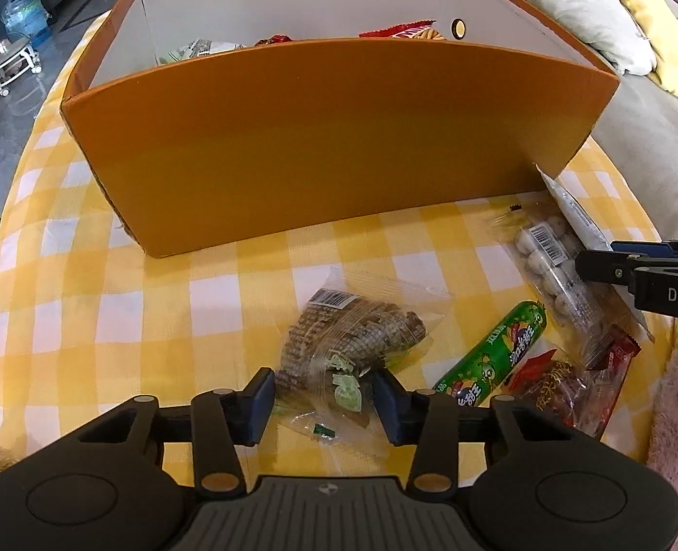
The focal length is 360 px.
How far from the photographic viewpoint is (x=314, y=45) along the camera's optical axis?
10.9cm

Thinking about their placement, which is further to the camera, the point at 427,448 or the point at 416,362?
the point at 416,362

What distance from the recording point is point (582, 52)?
0.169 metres

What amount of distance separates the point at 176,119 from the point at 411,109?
9.9 cm

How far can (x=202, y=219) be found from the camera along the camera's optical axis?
0.175 m

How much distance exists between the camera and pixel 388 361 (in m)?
0.147

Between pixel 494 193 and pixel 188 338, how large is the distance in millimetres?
215

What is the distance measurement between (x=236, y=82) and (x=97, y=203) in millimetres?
159

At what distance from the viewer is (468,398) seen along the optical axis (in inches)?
5.92

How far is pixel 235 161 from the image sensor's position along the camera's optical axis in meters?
0.148

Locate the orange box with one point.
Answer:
(326,142)

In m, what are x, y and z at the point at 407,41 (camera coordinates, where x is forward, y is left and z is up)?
(0.115, -0.027, 0.089)

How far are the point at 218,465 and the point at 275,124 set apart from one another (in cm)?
12.3

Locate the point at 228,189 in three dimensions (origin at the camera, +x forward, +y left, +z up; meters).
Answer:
(0.162, 0.052, 0.041)

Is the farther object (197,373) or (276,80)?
(197,373)

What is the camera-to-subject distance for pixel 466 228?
0.221 m

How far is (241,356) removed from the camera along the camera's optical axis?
0.561ft

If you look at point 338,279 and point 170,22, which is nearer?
point 338,279
